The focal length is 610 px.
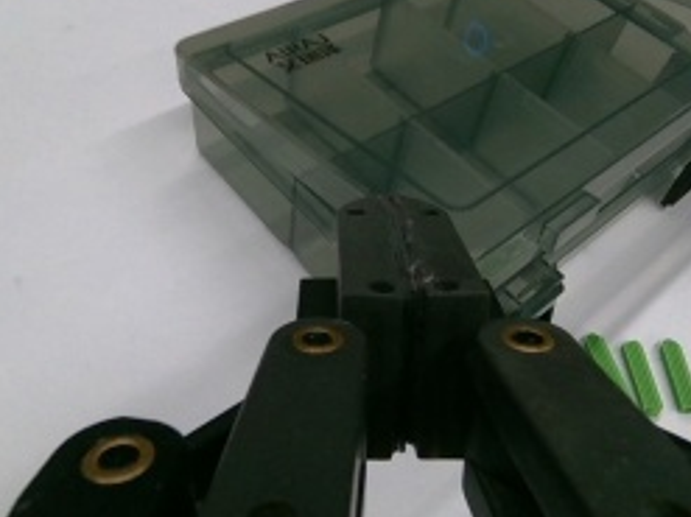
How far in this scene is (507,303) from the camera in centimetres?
17.5

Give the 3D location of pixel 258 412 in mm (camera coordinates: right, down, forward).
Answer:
(-9, 16, 64)

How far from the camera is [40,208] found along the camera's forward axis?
21.7 centimetres

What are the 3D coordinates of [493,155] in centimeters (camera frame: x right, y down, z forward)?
(6.0, -4.2, 24.6)

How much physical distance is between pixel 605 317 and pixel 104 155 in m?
0.198

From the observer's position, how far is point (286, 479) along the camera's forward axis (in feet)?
0.181

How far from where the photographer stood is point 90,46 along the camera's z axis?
0.888 ft

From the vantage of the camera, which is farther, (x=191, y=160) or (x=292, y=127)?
(x=191, y=160)

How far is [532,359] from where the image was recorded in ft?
0.239

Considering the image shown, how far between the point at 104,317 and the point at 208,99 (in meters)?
0.079

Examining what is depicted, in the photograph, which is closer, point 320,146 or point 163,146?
point 320,146

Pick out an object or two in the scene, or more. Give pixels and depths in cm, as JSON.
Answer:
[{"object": "box", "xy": [482, 96], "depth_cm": 23.0}]

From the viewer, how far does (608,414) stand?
0.063m

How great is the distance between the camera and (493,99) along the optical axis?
9.21 inches

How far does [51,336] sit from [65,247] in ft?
0.113

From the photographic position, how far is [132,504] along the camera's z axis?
5.6cm

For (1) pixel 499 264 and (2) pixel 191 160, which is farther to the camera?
(2) pixel 191 160
